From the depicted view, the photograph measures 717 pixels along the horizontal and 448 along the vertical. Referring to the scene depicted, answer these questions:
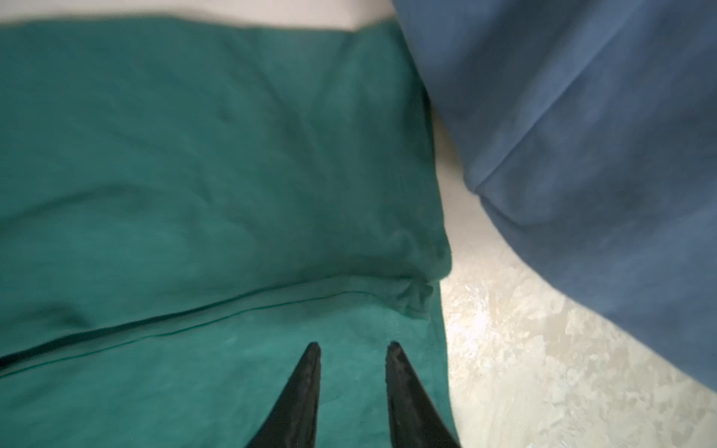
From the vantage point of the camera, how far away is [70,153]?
11.3 centimetres

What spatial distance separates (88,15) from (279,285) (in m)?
0.15

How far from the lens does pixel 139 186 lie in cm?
12.0

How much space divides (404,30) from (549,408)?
24.3cm

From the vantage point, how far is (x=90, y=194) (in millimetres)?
116

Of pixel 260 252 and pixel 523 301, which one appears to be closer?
pixel 260 252

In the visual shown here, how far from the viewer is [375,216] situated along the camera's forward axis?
143mm

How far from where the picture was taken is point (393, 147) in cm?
14.2

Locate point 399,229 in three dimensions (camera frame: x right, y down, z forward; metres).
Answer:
(0.026, 0.004, 0.145)

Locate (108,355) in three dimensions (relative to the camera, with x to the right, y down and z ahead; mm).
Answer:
(-114, 58, 117)

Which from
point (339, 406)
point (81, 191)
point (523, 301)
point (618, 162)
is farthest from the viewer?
point (523, 301)

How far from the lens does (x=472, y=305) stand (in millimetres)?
163

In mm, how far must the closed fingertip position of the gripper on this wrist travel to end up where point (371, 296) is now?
53

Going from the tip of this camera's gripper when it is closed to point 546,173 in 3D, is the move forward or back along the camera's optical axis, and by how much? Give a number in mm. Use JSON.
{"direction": "back", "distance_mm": 19}

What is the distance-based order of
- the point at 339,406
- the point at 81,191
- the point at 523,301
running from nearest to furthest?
the point at 81,191
the point at 339,406
the point at 523,301

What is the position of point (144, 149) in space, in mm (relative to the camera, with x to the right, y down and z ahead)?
(-100, -32, 120)

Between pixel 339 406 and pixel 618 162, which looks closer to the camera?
pixel 618 162

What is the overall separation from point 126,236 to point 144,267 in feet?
0.05

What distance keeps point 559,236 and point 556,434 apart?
191 millimetres

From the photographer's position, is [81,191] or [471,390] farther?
[471,390]

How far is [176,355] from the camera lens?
123mm

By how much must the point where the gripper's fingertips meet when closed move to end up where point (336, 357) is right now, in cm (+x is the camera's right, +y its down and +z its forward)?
(-0.9, 2.3, 5.0)

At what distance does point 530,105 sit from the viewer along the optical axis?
74 mm

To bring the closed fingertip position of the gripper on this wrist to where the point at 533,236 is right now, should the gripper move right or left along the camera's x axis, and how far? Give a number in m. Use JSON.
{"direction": "right", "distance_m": 0.060}

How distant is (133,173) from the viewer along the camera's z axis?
0.392 ft

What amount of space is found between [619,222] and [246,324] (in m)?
0.15

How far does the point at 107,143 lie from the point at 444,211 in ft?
0.58
